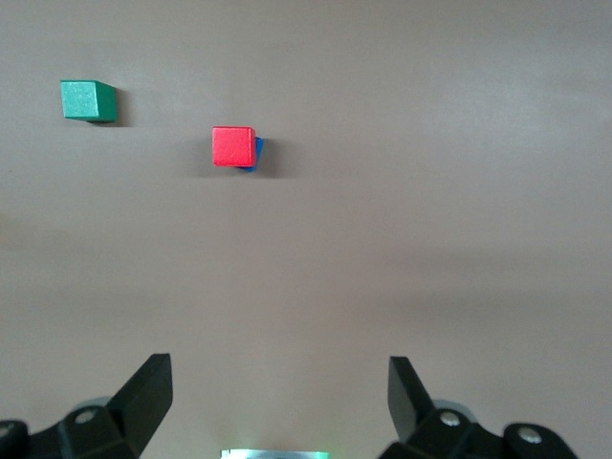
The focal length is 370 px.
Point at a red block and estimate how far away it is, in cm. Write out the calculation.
Pixel: (232, 141)
Edges: (212, 146), (254, 146)
Span in the image = 254 - 212 = 42 px
Actual span: about 5.4 cm
Depth = focal length * actual span / span in the image = 370 * 5.4 / 42 = 47.6 cm
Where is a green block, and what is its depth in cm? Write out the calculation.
Pixel: (88, 99)
Edges: (88, 80), (88, 120)
Span in the image = 120 - 80 = 40 px
Actual span: about 5.2 cm
Depth = focal length * actual span / span in the image = 370 * 5.2 / 40 = 48.1 cm
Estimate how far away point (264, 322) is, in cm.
61.4
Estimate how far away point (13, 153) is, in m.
0.56
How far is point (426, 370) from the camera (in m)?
0.63
